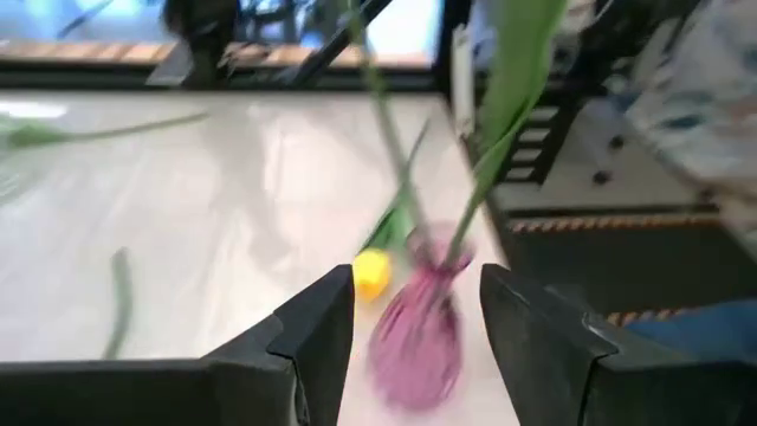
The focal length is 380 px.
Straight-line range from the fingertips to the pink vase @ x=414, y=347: 15.2cm.
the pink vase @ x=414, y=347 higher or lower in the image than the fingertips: Lower.
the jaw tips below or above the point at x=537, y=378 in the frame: Above.
